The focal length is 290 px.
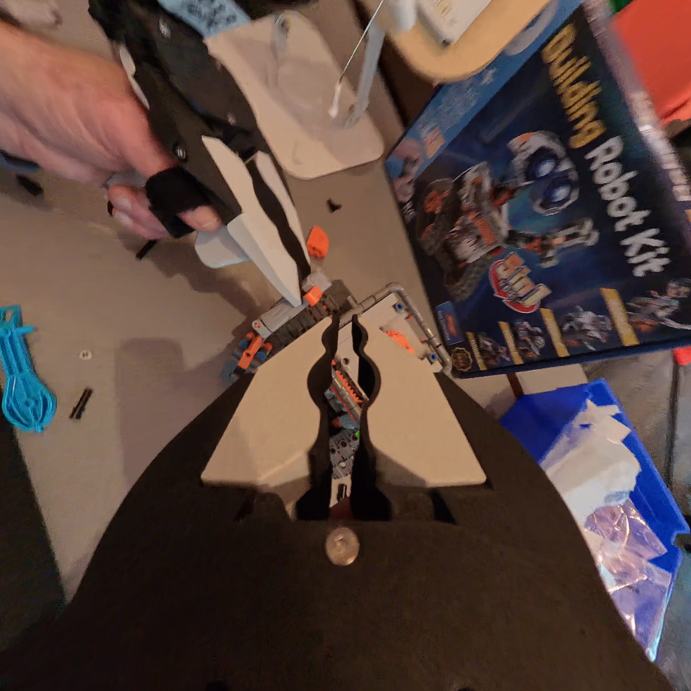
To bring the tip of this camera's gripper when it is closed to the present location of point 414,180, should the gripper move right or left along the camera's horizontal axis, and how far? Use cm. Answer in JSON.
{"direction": "right", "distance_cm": 8.7}

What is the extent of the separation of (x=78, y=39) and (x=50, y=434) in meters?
0.374

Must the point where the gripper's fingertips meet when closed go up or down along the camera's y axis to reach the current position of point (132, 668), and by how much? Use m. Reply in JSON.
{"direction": "down", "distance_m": 0.056}

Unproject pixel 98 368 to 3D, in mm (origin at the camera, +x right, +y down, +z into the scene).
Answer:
(-202, 19, 237)

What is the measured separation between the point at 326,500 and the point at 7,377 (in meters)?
0.267

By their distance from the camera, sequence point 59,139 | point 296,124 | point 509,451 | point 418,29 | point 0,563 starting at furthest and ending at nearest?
point 296,124 → point 418,29 → point 0,563 → point 59,139 → point 509,451

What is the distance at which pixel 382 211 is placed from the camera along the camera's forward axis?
15.45 inches

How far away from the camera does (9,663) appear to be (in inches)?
6.91

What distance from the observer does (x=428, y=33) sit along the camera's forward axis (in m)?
0.230

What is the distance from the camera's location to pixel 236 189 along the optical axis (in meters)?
0.160

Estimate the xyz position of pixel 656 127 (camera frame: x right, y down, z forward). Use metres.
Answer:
(0.222, -0.155, 0.207)

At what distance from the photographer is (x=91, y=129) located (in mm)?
148

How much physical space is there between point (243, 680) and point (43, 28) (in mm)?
495

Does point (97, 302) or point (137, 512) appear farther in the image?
point (97, 302)

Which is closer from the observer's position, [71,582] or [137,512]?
[137,512]

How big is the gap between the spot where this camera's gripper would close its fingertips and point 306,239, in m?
0.220

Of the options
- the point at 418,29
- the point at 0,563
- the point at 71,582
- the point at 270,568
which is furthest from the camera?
the point at 418,29

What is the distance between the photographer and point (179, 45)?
150mm

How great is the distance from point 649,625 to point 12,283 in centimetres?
63.3

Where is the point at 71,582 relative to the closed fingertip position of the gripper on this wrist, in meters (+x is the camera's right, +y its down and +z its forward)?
(-0.196, 0.184, 0.054)

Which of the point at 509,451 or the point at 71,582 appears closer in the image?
the point at 509,451

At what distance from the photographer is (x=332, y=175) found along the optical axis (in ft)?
1.221

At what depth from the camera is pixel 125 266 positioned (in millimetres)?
260

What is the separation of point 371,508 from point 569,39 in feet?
1.181

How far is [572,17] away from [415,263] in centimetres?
23.6

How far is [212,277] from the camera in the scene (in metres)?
0.288

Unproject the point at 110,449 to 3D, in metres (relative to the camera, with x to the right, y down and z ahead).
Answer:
(-0.187, 0.082, 0.230)
